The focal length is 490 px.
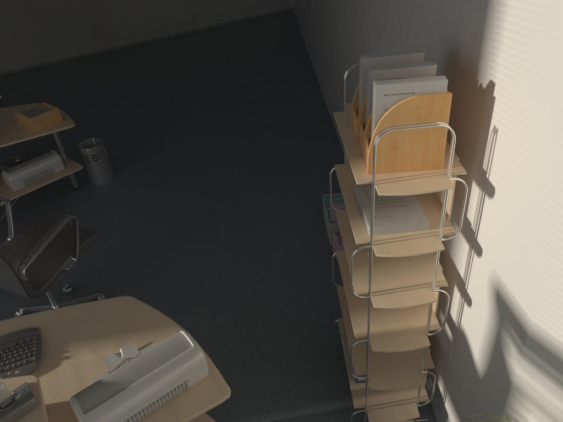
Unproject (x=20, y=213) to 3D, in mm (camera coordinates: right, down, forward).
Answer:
(-2215, 21, 4132)

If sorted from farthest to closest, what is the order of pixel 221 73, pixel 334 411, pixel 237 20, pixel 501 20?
pixel 237 20 → pixel 221 73 → pixel 334 411 → pixel 501 20

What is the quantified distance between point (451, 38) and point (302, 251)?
1.96 m

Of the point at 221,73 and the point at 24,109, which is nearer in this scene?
the point at 24,109

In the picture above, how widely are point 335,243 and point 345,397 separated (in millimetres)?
1100

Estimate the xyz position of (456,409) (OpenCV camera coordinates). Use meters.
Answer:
(0.76, 0.86, 2.12)

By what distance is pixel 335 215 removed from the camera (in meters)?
3.37

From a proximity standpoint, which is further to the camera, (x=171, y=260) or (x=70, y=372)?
(x=171, y=260)

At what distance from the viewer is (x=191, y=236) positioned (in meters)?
3.68

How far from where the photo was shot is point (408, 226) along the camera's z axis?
1713 mm

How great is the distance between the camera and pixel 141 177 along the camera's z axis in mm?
4461

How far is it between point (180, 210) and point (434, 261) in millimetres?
2482

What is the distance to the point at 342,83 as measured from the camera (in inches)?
171

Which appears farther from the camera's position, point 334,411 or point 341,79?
point 341,79

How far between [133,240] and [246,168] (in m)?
1.25

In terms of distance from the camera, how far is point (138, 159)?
15.6 ft

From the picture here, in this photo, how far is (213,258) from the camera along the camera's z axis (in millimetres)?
3447

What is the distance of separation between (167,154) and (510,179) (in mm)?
3836

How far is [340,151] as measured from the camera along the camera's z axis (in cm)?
457

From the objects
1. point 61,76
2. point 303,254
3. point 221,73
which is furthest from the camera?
point 61,76

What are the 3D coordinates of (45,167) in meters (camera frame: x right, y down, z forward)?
(-1.92, -0.35, 3.96)

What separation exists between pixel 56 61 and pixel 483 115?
7.59m

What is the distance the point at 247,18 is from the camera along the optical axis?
348 inches
